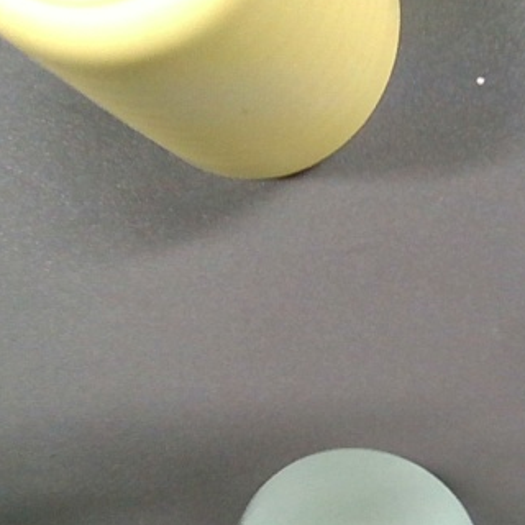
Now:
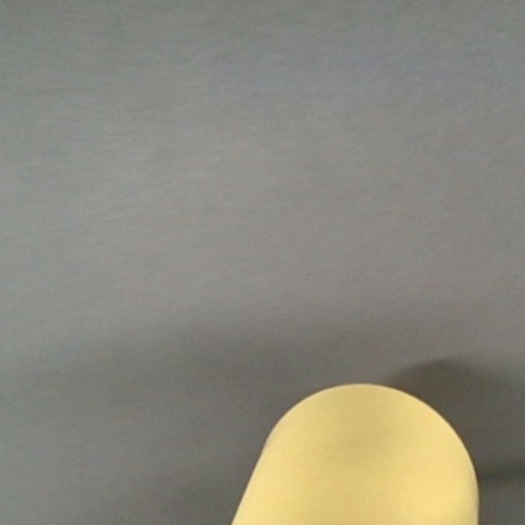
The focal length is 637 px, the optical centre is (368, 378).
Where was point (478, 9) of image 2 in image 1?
out of view
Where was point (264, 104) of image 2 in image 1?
out of view
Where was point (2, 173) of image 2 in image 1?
out of view
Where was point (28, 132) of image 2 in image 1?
out of view
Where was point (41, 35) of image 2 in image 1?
out of view
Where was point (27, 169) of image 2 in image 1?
out of view
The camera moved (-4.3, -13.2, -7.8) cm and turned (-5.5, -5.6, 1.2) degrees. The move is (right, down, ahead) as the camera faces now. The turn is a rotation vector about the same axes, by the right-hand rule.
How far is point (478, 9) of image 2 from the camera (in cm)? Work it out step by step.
Match in image 1: out of view, so can't triangulate
Depth ≈ 18.5 cm
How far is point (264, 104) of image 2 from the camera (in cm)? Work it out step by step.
Match in image 1: out of view, so can't triangulate
Depth ≈ 20.1 cm
